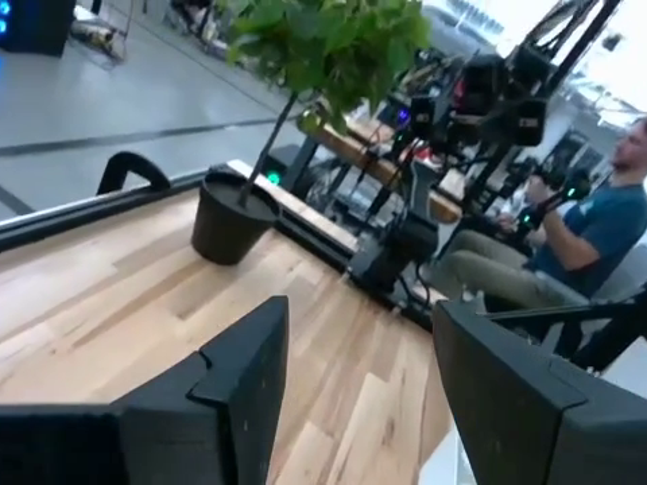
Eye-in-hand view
Query: Could you figure out which of the spot at pixel <0, 310> and the spot at pixel <126, 315> is farther away?
Result: the spot at pixel <126, 315>
Query: For this image, determine the depth of the spot at pixel <317, 345>. In centimeters, please. Round it.
Result: 59 centimeters
Query: How far off is the spot at pixel <142, 26> from the spot at pixel <68, 197>, in centimeters? Round it.
Result: 417 centimeters
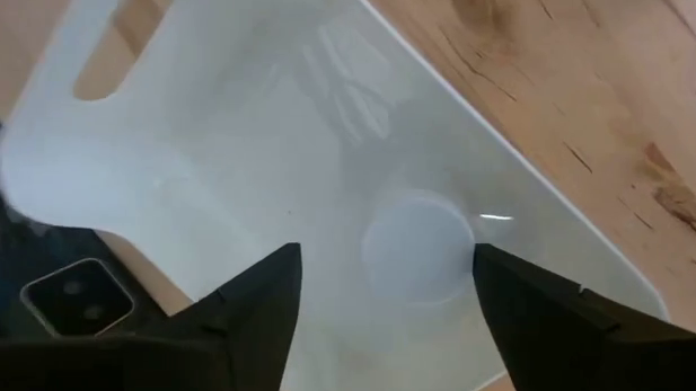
Query: Could you figure out which of the spot at pixel <455, 372> and the spot at pixel <447, 112> is farther away?
Result: the spot at pixel <455, 372>
Query: For this image, determine the depth of the spot at pixel <560, 142>. In centimeters, please. Round it.
Result: 16 centimeters
Query: How far off is the spot at pixel <78, 308> from the spot at pixel <425, 69>, in centimeters? Round it.
Result: 22 centimeters
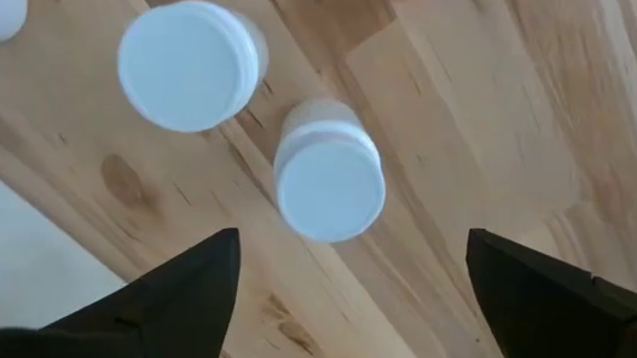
Query: Could you figure out which of the spot at pixel <259, 352> and the spot at pixel <218, 277> is farther away?
Result: the spot at pixel <259, 352>
Query: For this image, determine the depth of the spot at pixel <442, 21>. In centimeters, please. Round it.
Result: 18 centimeters
Query: How far off is the spot at pixel <442, 21> from the spot at pixel <218, 277>, in centimeters? Round it.
Result: 15 centimeters
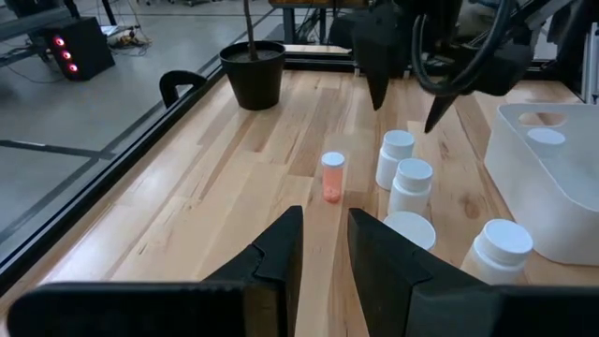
Query: Could you figure out which of the spot at pixel <322, 106> and the spot at pixel <482, 223> is farther away?
Result: the spot at pixel <322, 106>
Query: For this image, determine the depth of the spot at pixel <306, 306>. In centimeters, please. Round it.
Result: 28 centimeters
Query: How far off is the spot at pixel <277, 98> from the spot at pixel <443, 19>, in centimeters? Round it.
Result: 37 centimeters
